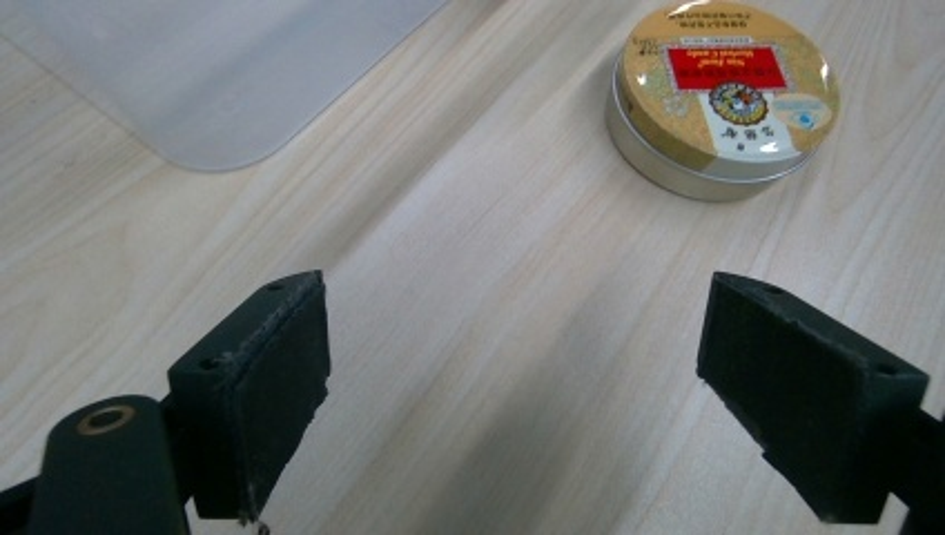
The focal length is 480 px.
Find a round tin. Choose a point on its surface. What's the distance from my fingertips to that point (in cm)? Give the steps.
Where the fingertips would meet: pixel (516, 295), depth ≈ 11.2 cm
Round tin: pixel (723, 103), depth ≈ 15.0 cm
Ahead = object depth - fingertip depth = 15.0 - 11.2 = 3.8 cm
Right of the fingertips ≈ 6.8 cm
Down from the fingertips ≈ -5.8 cm
Straight-line distance = √(ahead² + right² + down²) = √(3.8² + 6.8² + (-5.8)²) = 9.7 cm
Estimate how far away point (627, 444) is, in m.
0.13
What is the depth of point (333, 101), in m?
0.17
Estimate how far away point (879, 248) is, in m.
0.16
